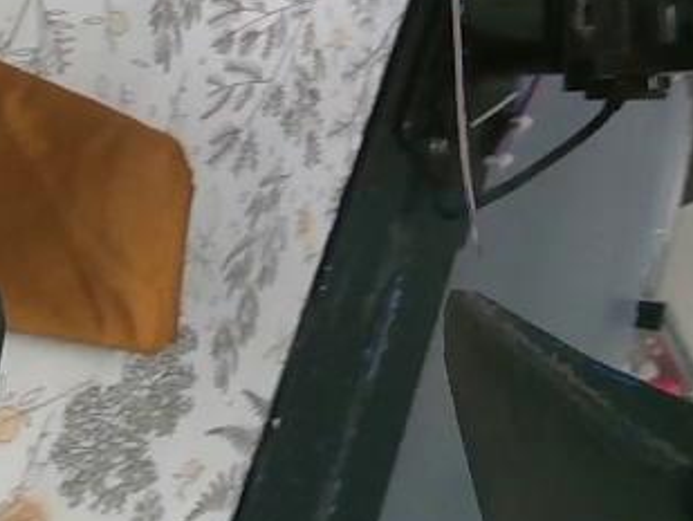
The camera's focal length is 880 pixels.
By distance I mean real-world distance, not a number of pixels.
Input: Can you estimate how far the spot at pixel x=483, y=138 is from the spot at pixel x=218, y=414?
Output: The spot at pixel x=218, y=414 and the spot at pixel x=483, y=138 are 11.3 inches apart.
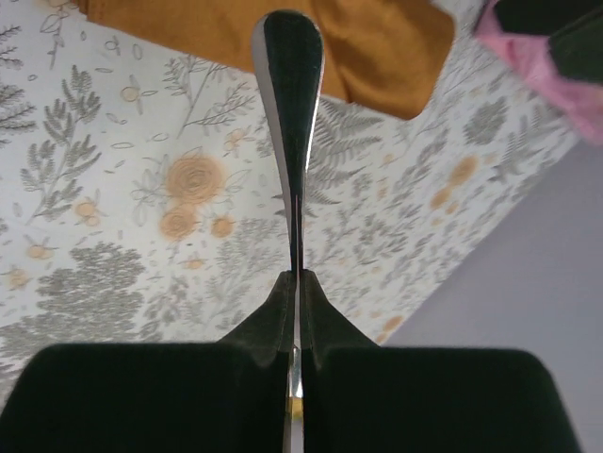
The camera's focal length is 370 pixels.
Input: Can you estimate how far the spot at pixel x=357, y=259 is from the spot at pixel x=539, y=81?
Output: The spot at pixel x=539, y=81 and the spot at pixel x=357, y=259 are 10.4 inches apart.
